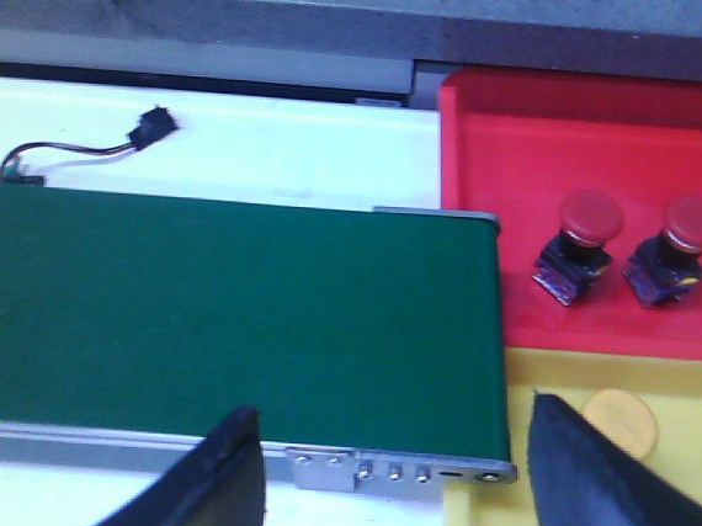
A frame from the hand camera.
The red-capped button at (593, 218) measures 3.7 cm across.
Ranking the red tray and the red-capped button at (593, 218) by depth, the farther comes out as the red tray.
